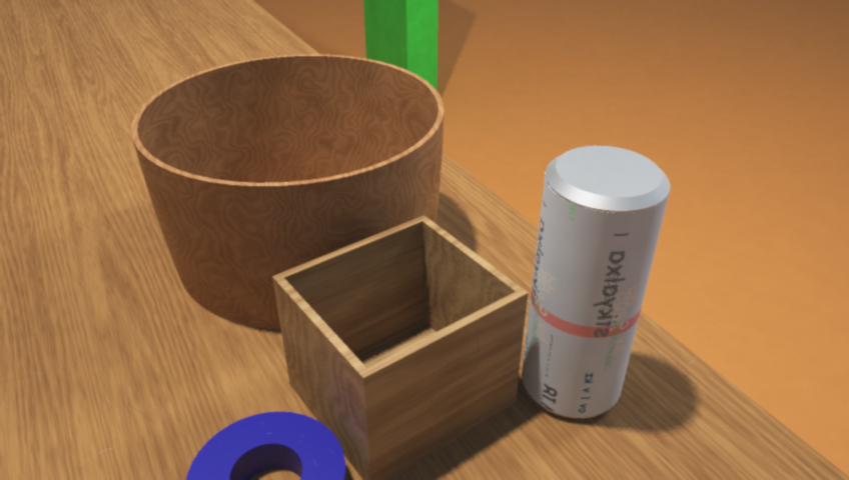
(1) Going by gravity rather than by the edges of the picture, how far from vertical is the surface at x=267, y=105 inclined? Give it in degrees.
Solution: 2
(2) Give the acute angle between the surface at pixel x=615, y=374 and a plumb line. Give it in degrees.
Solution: 0
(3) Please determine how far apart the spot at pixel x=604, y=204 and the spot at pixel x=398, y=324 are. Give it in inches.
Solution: 6
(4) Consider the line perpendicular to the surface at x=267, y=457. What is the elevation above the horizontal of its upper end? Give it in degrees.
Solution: 0
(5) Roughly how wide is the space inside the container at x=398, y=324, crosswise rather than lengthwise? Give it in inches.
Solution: 3
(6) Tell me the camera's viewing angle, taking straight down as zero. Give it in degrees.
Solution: 55
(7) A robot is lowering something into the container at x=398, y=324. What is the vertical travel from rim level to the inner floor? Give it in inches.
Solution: 3
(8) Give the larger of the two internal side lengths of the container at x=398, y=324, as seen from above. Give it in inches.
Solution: 3
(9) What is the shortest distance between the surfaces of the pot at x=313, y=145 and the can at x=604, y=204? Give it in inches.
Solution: 3
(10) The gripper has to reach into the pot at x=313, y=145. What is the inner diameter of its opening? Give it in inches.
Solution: 7
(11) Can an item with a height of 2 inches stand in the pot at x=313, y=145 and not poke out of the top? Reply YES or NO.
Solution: YES
